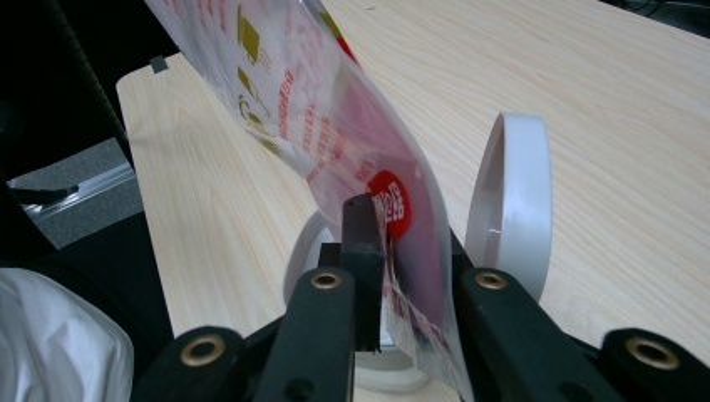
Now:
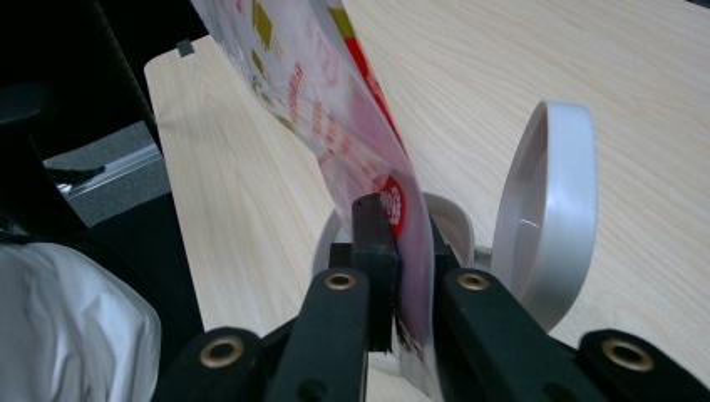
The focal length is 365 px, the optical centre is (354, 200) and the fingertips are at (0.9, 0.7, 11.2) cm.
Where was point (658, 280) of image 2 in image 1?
[628, 283]
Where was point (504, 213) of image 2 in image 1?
[474, 222]
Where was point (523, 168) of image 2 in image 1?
[489, 178]
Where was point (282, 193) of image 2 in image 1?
[257, 208]
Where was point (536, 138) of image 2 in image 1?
[499, 149]
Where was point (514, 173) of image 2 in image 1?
[481, 183]
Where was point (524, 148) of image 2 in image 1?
[489, 159]
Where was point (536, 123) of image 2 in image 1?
[497, 134]
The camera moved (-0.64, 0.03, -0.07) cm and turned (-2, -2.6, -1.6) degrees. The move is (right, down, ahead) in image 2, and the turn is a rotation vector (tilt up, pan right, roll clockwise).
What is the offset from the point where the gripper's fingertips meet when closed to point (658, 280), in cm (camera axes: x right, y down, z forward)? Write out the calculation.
In image 1: (628, 283)
Lens distortion: small
Corrected for the turn = (628, 283) rotated by (2, 2.6, 1.6) degrees = (650, 280)
Disparity in x = 650 - 658 = -8 px, too small to triangulate
Depth by eye: about 24.4 cm
Right of the camera: about 20.6 cm
Down from the camera: about 5.4 cm
From the fingertips = (right, down, depth) - fingertips = (20.6, 5.4, 24.4) - (0.9, 0.7, 11.2) = (19.7, 4.7, 13.2) cm
If I closed now, would that point be between the fingertips? no
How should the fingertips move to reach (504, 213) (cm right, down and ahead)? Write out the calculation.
In image 1: (474, 222)
Lens distortion: small, but the parallax is too slight for a reliable depth
Depth by eye: about 16.8 cm
Right of the camera = (x - centre x) * depth / focal length = (504 - 354) * 16.8 / 365 = 6.9 cm
Down from the camera = (y - centre y) * depth / focal length = (213 - 200) * 16.8 / 365 = 0.6 cm
From the fingertips = (right, down, depth) - fingertips = (6.9, 0.6, 16.8) - (0.9, 0.7, 11.2) = (6.0, -0.1, 5.6) cm
If I closed now, would that point be between the fingertips? no
